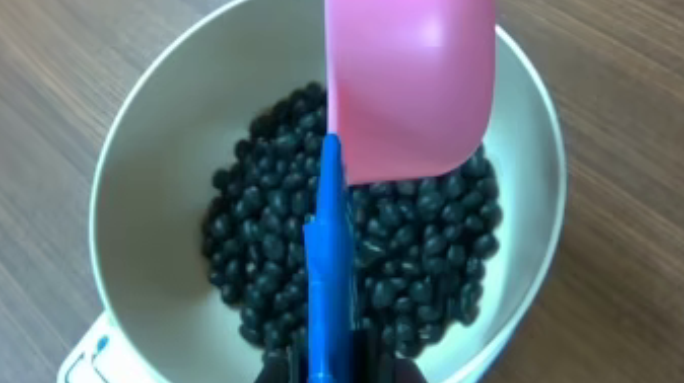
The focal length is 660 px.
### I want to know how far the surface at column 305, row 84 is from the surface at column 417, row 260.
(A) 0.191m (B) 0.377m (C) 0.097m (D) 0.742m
(C)

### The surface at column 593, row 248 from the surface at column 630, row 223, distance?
0.020m

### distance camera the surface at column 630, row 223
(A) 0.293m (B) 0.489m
(A)

